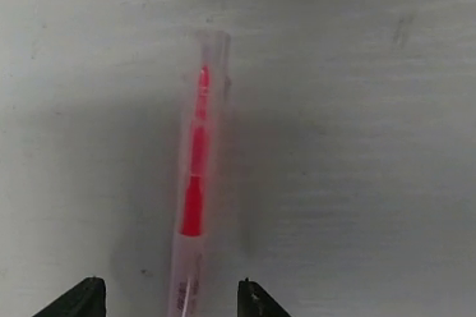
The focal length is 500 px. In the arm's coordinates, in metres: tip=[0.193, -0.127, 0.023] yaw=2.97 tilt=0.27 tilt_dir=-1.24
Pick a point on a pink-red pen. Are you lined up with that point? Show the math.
Pink-red pen: pixel (206, 102)
Going straight down, the gripper lands at: (175, 266)
Offset right in the image ~ 0.009 m
Offset up in the image ~ 0.055 m
Image right, in the arm's axes = (cos(yaw), sin(yaw)) = (cos(2.97), sin(2.97)) = (-0.985, 0.171)
Image up, in the arm's axes = (-sin(yaw), cos(yaw)) = (-0.171, -0.985)
Move = offset right * image right + offset up * image up = 0.009 * (-0.985, 0.171) + 0.055 * (-0.171, -0.985) = (-0.018, -0.053) m
New position = tip + move = (0.193, -0.127) + (-0.018, -0.053) = (0.175, -0.180) m
Length of the move = sqrt((-0.018)**2 + (-0.053)**2) = 0.056 m
Lined up (within 0.02 m)? 0.056 >= 0.02, so no
